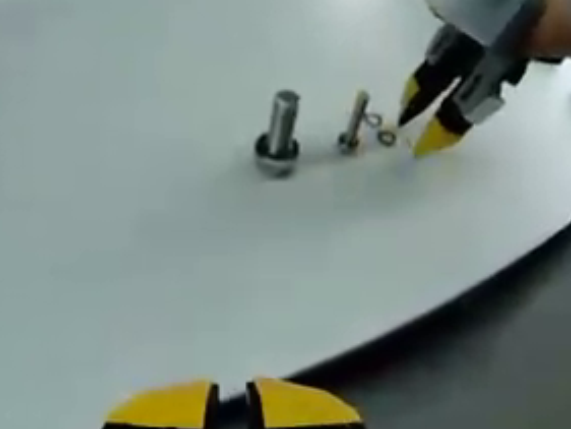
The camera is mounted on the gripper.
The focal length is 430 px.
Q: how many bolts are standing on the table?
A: Two bolts are standing on the table.
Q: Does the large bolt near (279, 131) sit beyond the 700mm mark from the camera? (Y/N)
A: N
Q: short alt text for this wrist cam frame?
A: Bolts and small rings on a white table, yellow-tipped grippers
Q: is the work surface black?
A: No, it's white or pale grey.
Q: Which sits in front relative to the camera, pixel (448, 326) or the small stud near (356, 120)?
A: pixel (448, 326)
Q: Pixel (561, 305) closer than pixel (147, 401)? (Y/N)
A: N
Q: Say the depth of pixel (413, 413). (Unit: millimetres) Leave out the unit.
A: 253
